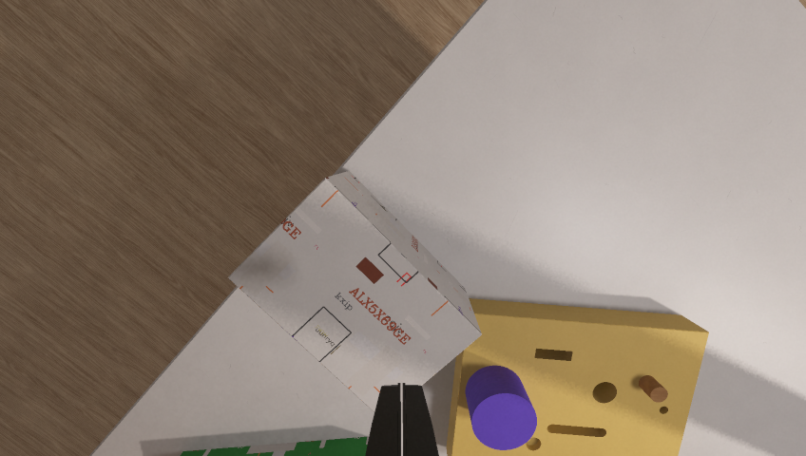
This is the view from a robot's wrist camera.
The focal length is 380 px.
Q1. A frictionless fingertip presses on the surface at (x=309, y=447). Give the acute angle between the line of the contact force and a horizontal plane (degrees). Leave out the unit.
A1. 0

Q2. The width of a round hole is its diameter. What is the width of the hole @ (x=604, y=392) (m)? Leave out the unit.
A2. 0.02

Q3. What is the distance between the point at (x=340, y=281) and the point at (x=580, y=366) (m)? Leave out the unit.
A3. 0.21

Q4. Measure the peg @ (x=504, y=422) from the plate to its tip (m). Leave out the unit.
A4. 0.04

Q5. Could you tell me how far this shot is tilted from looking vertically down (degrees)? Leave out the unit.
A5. 12

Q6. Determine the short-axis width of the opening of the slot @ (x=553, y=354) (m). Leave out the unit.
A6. 0.01

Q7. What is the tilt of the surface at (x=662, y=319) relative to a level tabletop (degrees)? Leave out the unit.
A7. 90

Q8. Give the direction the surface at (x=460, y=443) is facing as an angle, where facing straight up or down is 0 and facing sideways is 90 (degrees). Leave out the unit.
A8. 0

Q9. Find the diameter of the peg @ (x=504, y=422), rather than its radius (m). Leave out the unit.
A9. 0.05

